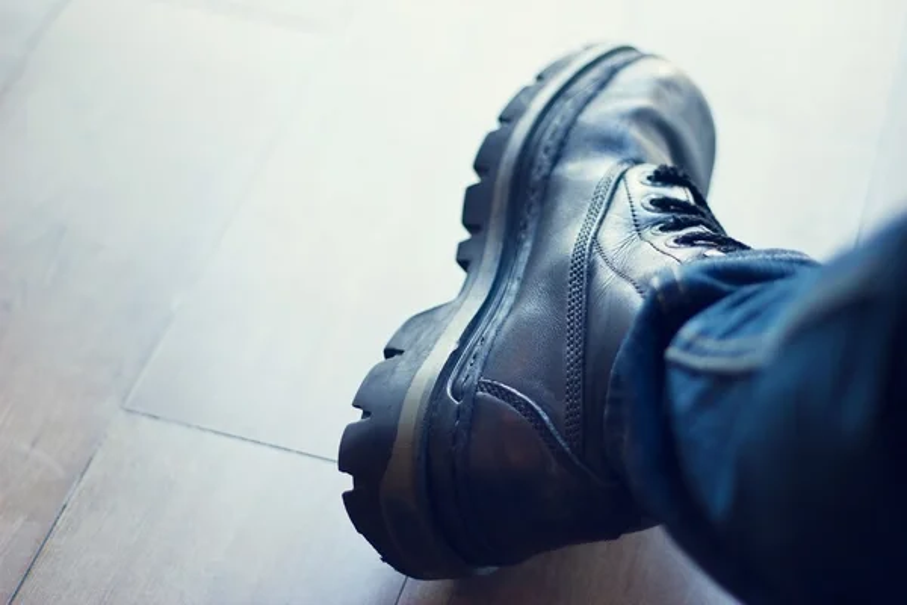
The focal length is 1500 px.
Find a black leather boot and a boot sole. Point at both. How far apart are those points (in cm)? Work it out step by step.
Black leather boot: pixel (535, 324), depth ≈ 74.5 cm
Boot sole: pixel (443, 350), depth ≈ 75.7 cm
Gap across the image ≈ 4.8 cm
Depth gap = 75.7 - 74.5 = 1.2 cm
Straight-line distance = √(gap across the image² + depth gap²) = √(4.8² + 1.2²) = 4.9 cm
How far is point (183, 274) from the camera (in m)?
0.877
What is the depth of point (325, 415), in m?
0.830
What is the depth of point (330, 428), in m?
0.825
